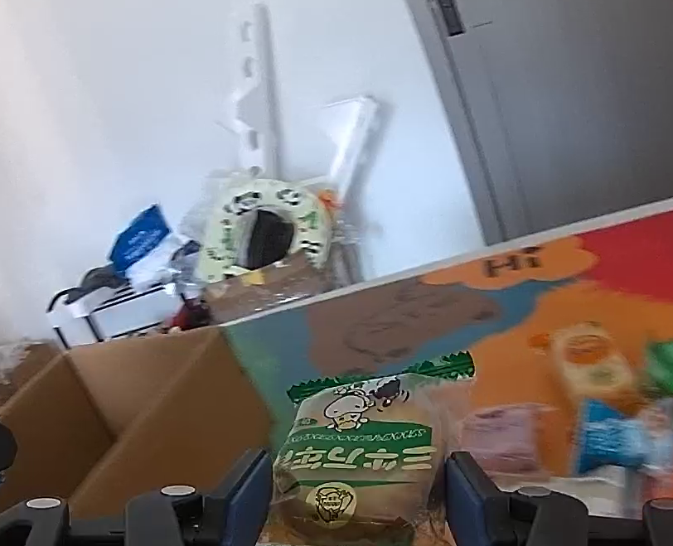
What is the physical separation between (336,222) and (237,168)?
433 mm

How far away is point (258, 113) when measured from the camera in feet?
6.139

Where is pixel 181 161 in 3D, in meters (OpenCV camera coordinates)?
(-0.531, -0.388, 2.070)

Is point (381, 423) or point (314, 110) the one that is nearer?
point (381, 423)

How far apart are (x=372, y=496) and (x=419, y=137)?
1858 millimetres

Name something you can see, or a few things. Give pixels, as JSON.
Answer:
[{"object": "box", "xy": [139, 408]}]

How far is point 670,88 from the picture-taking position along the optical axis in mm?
1684

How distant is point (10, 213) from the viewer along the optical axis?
2.295 meters

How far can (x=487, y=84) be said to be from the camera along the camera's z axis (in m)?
1.799

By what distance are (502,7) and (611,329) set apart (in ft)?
5.218

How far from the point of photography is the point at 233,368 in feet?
1.162

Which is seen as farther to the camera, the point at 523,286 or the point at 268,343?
the point at 268,343

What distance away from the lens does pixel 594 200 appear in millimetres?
1876

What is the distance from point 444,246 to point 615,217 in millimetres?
1482

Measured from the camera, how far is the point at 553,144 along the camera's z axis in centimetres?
183.5

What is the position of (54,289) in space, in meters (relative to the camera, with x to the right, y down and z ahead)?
(-1.177, 0.054, 2.402)

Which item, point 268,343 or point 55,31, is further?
point 55,31

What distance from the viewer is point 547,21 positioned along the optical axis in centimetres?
168.9
